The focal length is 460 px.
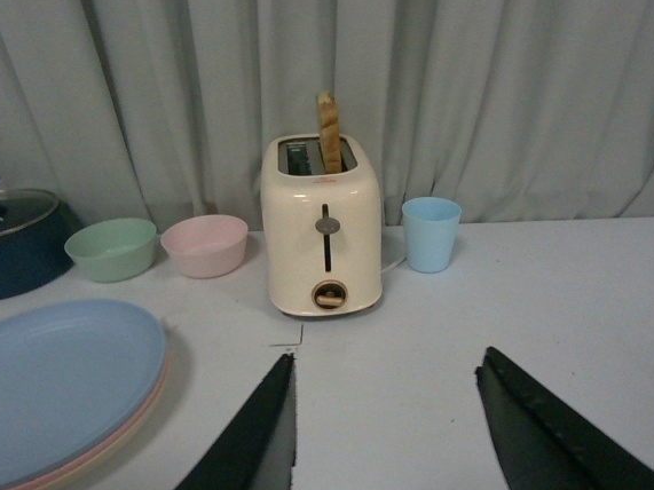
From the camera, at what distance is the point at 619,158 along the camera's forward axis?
678mm

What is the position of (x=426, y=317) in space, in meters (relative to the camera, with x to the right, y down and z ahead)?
(0.117, 0.085, 0.532)

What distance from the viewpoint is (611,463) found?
0.062m

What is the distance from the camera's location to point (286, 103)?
61.9 cm

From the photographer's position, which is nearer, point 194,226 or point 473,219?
point 194,226

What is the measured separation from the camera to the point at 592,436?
0.067 meters

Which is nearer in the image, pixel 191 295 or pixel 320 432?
pixel 320 432

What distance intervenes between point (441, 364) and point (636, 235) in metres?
0.456

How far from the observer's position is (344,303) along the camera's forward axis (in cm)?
50.9

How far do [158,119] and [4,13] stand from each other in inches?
7.84

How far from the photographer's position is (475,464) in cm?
7.8

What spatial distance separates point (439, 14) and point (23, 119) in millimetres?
566

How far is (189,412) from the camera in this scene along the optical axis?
418 millimetres

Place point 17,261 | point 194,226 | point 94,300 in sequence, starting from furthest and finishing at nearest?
point 194,226 > point 17,261 > point 94,300

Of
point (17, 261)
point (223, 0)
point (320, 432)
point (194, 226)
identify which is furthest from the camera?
point (194, 226)

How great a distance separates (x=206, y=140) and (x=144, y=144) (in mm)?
90

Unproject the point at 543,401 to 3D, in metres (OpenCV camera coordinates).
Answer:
(0.037, 0.027, 0.077)

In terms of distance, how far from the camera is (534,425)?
7.1cm

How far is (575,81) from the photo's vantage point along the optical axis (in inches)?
24.11

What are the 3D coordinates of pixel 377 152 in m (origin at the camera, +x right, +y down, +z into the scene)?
(0.070, -0.128, 0.640)

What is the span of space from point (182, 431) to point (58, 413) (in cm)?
12.3

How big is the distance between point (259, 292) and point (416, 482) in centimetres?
31.2

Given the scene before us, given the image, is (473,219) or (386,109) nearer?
(386,109)
